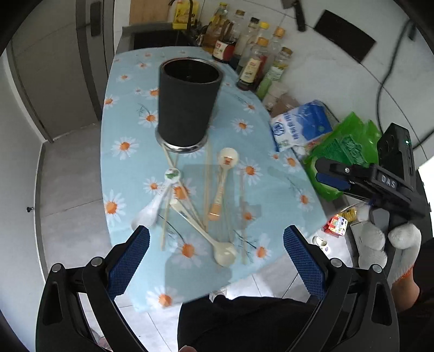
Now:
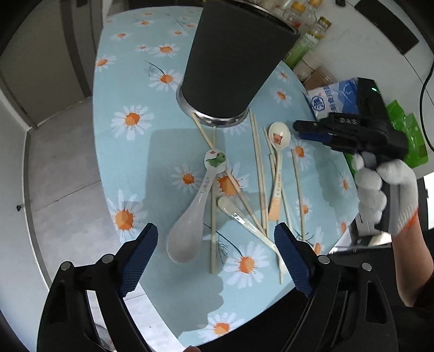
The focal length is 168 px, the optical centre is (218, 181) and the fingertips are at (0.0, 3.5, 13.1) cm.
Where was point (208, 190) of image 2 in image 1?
[164, 193]
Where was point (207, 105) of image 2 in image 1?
[171, 138]
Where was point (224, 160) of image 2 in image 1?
[177, 175]
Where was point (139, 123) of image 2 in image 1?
[128, 149]
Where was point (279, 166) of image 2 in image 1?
[223, 181]
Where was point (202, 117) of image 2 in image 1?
[169, 146]
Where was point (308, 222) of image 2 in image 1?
[251, 227]
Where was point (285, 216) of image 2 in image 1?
[224, 219]
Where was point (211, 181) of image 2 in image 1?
[166, 187]
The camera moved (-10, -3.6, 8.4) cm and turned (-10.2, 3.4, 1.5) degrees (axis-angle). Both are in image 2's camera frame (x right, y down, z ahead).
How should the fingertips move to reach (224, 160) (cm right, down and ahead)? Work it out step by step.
Same point in image 1: (177, 175)
Lens distortion: small
With the camera's turn undone = (177, 175) rotated by (10.2, -3.4, -1.5) degrees = (165, 145)
Shift in x = 165 - 224 = -59 px
Pixels from centre = 165 - 218 = -53 px
Depth = (focal length × move right - pixels from centre × move ahead) / shift = (168 × (-10) - (-53) × 8.4) / (-59) = (-1680 - (-445.2)) / (-59) = -1234.8 / (-59) = 20.9 cm
Right of the camera = (x - centre x) × depth / focal length = (224 - 218) × 20.9 / 168 = 0.7 cm
Down from the camera = (y - centre y) × depth / focal length = (160 - 181) × 20.9 / 168 = -2.6 cm
From the fingertips = (right, down, depth) - fingertips = (0.7, -2.6, 20.9) - (0.0, 3.5, 13.1) = (0.7, -6.1, 7.8) cm
Would closing now pinch that exact spot? no
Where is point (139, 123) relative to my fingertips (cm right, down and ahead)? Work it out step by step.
Same point in image 1: (128, 149)
Lens distortion: too large to triangulate
Depth by eye ≈ 20.0 cm
Right of the camera ≈ -10.7 cm
Down from the camera ≈ -7.8 cm
From the fingertips = (right, down, depth) - fingertips = (-10.7, -7.8, 20.0) - (0.0, 3.5, 13.1) = (-10.7, -11.3, 6.9) cm
Would closing now pinch that exact spot? no
